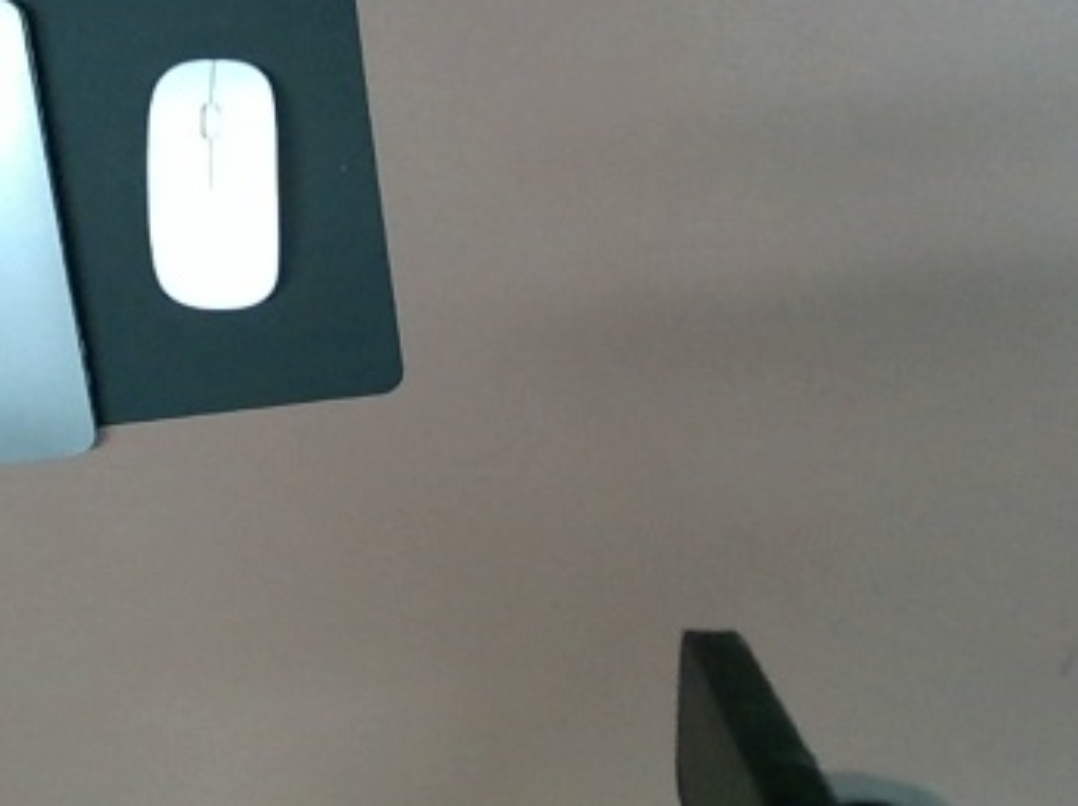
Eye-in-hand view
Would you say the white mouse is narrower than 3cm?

No

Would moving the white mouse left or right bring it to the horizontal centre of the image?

Right

